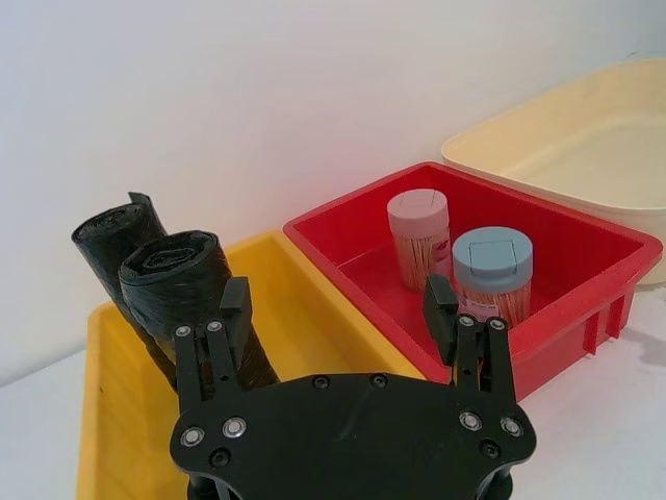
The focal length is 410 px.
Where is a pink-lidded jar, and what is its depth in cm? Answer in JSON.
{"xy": [418, 223], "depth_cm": 34.7}
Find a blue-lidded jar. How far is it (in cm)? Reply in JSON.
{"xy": [491, 256], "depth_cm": 28.8}
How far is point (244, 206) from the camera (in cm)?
44.1
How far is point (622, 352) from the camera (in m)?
0.308
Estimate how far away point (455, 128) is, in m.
0.561
